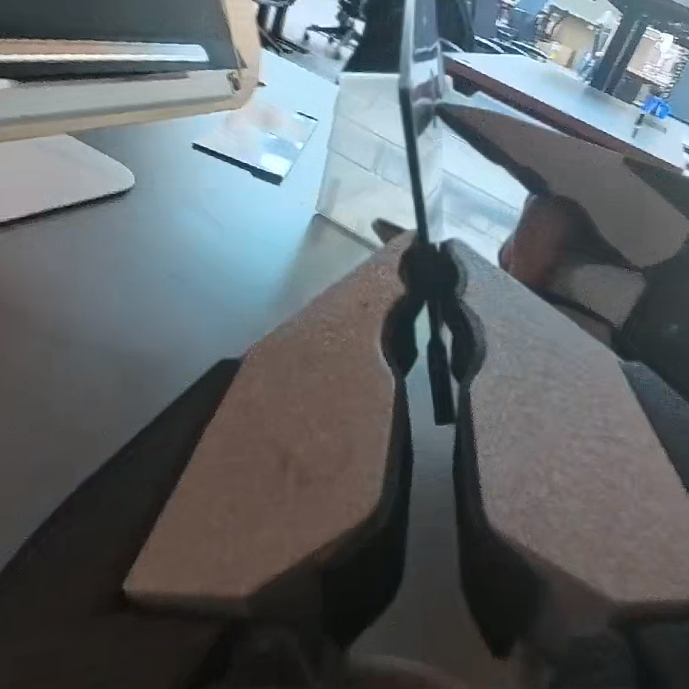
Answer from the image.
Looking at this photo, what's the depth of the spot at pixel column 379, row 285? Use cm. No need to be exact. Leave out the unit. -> 11
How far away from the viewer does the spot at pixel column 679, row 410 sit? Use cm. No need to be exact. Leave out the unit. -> 8
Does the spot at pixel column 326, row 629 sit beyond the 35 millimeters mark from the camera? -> yes
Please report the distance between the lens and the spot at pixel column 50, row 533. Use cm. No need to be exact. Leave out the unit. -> 8
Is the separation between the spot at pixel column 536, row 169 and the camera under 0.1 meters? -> no
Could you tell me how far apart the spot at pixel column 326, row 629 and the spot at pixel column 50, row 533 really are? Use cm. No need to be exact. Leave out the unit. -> 3
